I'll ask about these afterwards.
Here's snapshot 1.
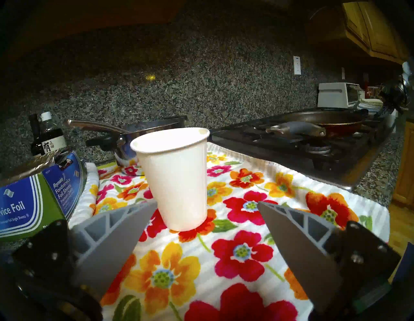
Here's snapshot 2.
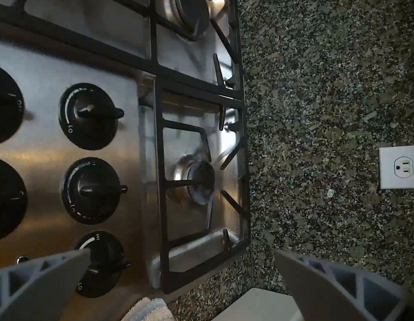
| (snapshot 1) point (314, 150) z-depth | 11.9 inches. |
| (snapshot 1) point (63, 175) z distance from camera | 8.9 inches. |
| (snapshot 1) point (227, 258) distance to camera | 5.5 inches. |
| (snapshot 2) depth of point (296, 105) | 21.2 inches. |
